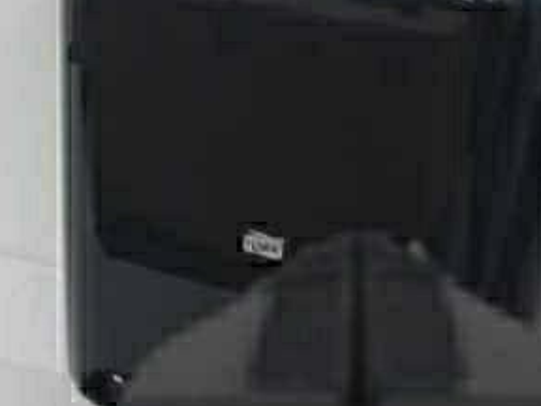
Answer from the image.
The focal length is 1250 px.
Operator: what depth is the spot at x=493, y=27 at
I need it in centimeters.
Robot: 61.6 cm
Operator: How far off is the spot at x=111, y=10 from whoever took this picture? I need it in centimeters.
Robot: 68.5 cm
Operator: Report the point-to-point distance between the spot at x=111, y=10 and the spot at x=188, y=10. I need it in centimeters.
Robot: 4.7 cm
